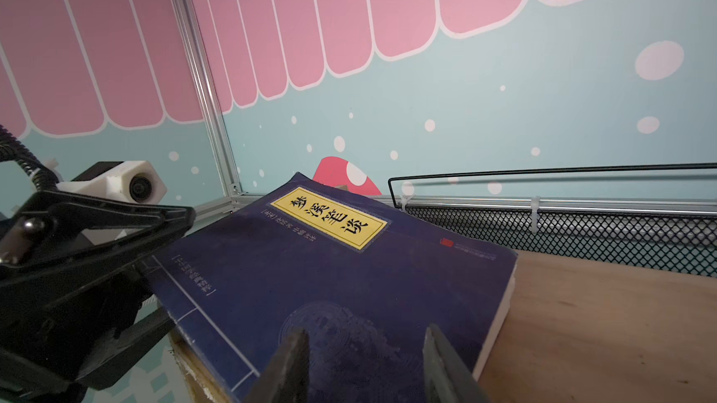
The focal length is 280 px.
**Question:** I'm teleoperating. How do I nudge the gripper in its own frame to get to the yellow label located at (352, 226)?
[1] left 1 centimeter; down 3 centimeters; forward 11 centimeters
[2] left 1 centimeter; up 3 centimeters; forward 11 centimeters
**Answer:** 1

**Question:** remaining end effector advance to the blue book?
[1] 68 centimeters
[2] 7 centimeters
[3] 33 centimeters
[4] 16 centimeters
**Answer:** 2

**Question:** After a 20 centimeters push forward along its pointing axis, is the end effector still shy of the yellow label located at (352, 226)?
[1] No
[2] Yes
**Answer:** 1

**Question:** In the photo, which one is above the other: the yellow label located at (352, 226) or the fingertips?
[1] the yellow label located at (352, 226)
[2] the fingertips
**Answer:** 1

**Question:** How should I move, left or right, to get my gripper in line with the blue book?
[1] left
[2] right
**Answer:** 1

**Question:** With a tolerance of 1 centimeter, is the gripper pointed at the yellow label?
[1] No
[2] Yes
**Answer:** 1

